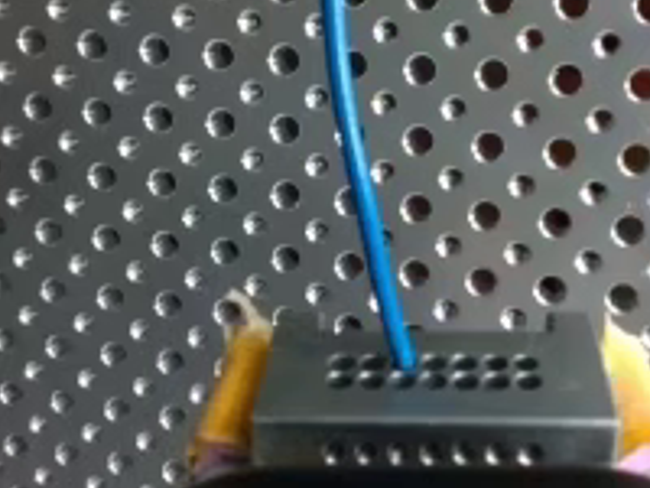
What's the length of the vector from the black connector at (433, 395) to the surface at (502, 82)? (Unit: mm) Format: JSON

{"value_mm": 171}

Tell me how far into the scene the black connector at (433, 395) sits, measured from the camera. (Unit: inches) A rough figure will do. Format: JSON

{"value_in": 4}

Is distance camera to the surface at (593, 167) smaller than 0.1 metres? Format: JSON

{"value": false}

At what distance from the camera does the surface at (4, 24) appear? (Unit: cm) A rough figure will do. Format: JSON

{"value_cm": 31}

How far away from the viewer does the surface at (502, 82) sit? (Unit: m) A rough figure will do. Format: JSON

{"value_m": 0.26}

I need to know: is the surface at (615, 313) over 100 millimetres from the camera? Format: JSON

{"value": true}

